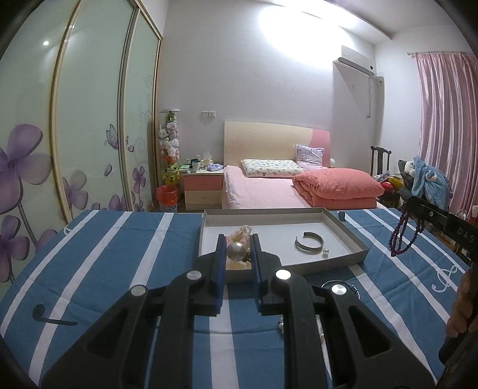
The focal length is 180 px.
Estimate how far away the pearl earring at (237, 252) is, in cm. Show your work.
Real span: about 1.3 cm
Endpoints: (237, 241), (237, 261)
Apparent span = 261 - 241 = 20 px
Depth = focal length * real span / apparent span = 180 * 1.3 / 20 = 11.7 cm
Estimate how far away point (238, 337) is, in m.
0.177
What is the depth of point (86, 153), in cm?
82.9
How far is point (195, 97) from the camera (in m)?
1.998
